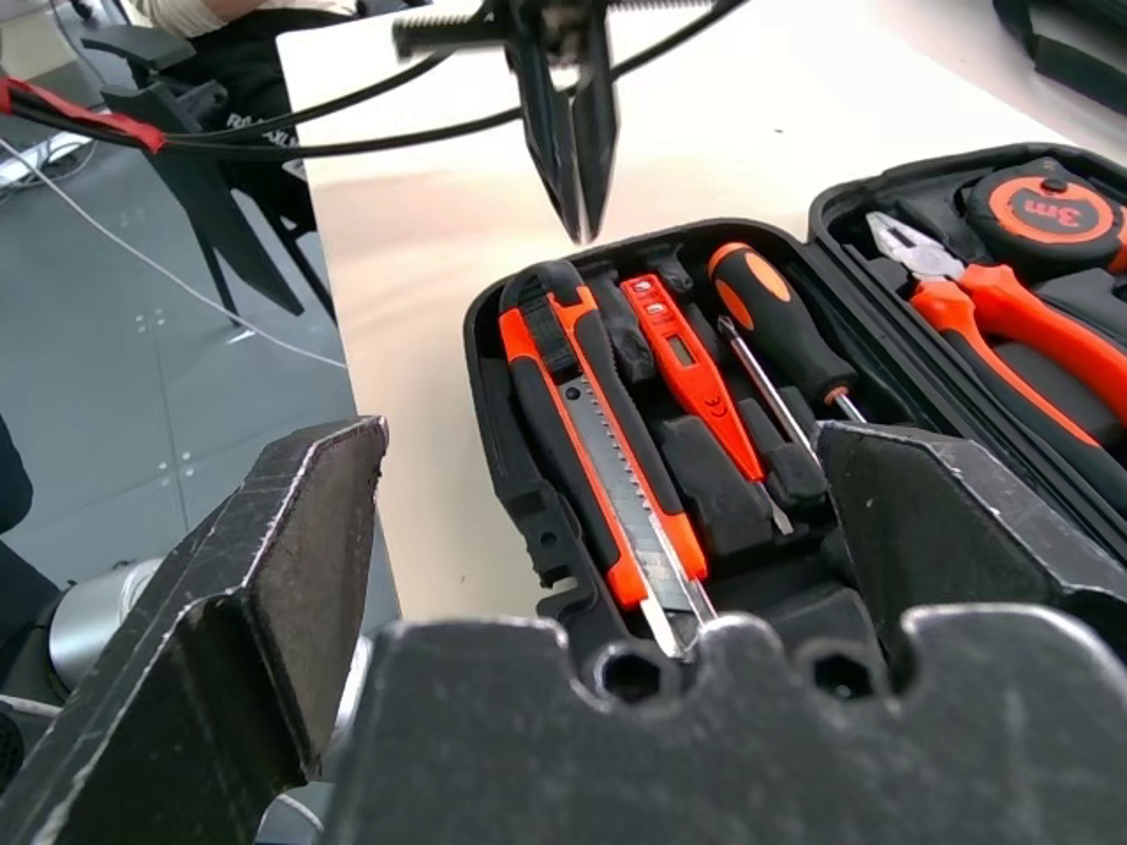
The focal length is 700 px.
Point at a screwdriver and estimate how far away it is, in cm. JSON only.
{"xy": [782, 326], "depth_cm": 25.5}
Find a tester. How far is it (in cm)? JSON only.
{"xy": [696, 379], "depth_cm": 24.7}
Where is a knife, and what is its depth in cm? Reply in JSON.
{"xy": [608, 477], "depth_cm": 22.0}
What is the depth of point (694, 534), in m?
0.21
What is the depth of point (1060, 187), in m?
0.29
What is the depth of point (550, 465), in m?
0.23
